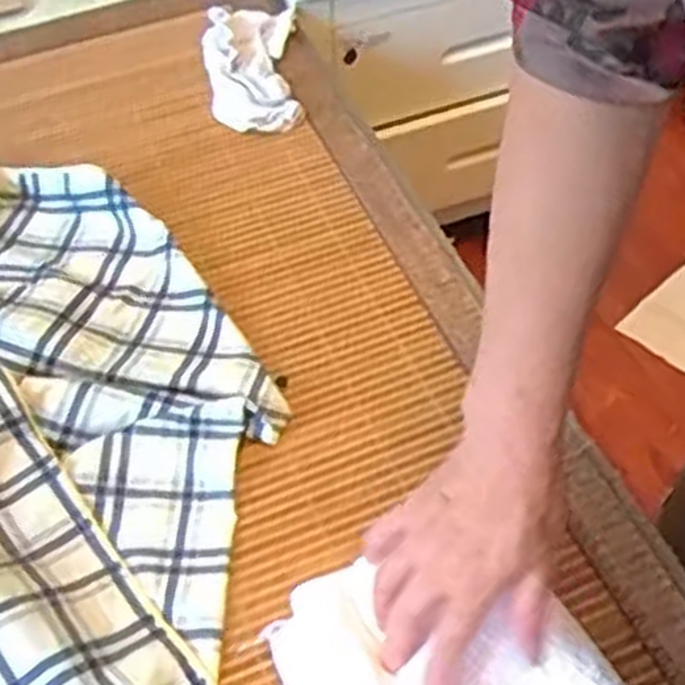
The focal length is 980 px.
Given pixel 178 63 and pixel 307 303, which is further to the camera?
pixel 178 63

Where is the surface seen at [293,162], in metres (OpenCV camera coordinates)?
(-0.046, -0.172, 0.939)

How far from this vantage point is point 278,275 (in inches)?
32.87

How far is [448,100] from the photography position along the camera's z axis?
4.057ft

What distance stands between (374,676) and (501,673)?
0.259 feet

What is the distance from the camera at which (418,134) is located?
1256 millimetres

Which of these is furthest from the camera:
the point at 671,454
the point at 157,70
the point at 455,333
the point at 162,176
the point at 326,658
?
the point at 671,454

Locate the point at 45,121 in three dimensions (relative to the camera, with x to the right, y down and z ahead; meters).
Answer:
(-0.291, -0.216, 0.967)

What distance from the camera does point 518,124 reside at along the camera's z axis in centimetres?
47.8

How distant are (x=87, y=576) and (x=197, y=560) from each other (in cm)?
7.2

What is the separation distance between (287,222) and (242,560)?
339 millimetres

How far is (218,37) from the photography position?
1025 mm

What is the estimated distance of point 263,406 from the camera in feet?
2.425

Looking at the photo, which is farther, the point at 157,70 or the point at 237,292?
the point at 157,70

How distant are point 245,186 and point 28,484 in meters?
0.358

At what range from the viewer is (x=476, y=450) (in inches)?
20.24

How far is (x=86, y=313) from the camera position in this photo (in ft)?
2.594

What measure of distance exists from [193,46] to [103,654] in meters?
0.681

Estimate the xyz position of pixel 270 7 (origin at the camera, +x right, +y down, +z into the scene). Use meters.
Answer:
(-0.081, -0.375, 1.105)

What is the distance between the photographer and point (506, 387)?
0.495 m

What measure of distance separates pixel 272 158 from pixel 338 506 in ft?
1.286

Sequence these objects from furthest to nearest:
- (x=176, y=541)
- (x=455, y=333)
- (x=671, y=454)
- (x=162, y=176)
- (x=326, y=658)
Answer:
(x=671, y=454) > (x=162, y=176) > (x=455, y=333) > (x=176, y=541) > (x=326, y=658)

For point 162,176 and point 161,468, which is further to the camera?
point 162,176
